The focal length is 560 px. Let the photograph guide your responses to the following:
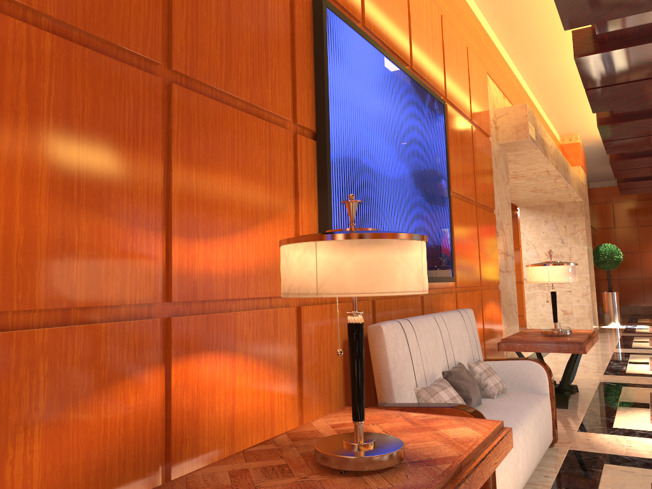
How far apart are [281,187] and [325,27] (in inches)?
36.5

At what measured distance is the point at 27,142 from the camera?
146cm

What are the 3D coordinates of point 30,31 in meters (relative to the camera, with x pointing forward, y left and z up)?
(1.50, 0.78, 0.50)

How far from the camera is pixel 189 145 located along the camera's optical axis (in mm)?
1993

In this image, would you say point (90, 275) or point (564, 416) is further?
point (564, 416)

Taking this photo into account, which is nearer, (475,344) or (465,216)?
(475,344)

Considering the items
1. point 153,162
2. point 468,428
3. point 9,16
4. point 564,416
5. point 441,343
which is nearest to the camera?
point 9,16

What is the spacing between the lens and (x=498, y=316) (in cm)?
579

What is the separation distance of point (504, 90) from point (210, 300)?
20.0 feet

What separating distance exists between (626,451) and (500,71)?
15.6 ft

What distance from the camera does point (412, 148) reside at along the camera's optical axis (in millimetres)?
3819

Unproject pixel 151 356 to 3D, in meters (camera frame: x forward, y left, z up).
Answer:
(1.77, 0.55, -0.42)

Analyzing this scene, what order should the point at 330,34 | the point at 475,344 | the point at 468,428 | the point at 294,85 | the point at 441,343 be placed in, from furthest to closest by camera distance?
the point at 475,344 → the point at 441,343 → the point at 330,34 → the point at 294,85 → the point at 468,428

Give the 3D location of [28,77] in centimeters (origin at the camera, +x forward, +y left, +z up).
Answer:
(148, 78, 38)

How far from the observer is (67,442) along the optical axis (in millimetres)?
1495

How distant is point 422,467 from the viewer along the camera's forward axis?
5.30 feet

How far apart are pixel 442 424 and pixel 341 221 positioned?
1.12 m

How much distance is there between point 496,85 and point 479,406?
15.1 feet

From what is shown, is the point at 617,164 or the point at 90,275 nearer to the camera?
the point at 90,275

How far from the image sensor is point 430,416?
223 centimetres

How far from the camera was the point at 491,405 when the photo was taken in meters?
3.32

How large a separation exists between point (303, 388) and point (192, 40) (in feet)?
4.99

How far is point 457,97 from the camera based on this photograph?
510 centimetres
